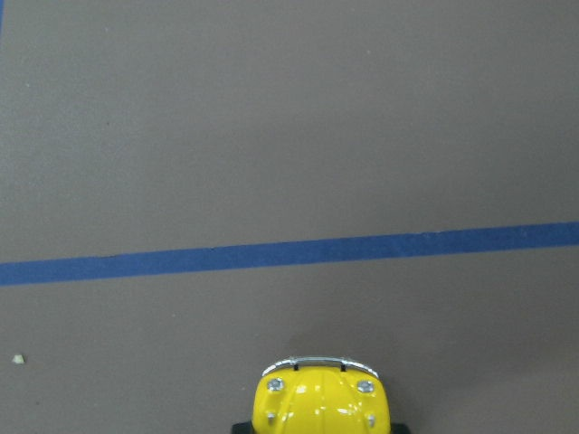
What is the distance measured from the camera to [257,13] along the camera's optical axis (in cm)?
21.0

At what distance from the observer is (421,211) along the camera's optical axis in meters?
0.18

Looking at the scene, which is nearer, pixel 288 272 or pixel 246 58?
pixel 288 272

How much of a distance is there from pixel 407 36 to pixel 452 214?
0.09m

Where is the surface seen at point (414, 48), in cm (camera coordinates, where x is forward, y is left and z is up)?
(20.2, -6.0, 8.2)

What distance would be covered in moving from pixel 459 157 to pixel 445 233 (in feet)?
0.12

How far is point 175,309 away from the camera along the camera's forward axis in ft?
0.59

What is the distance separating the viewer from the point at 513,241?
0.18 meters

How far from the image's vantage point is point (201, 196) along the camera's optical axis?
0.19 metres

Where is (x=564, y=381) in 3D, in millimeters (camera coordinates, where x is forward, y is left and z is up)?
(168, -111, -65)

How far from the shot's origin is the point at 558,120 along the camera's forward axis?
192 millimetres

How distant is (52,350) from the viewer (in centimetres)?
17.8

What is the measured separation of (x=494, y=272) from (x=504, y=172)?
0.05 meters

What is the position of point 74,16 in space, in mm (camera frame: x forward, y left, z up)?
(214, 110, 103)

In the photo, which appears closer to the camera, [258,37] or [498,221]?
[498,221]

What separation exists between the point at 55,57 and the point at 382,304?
0.20 metres

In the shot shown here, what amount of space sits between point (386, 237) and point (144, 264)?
10.7 cm

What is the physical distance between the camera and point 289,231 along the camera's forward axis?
0.608 ft

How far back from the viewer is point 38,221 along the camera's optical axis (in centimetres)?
19.1

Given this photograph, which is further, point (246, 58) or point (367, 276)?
point (246, 58)

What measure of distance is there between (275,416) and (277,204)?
0.287ft
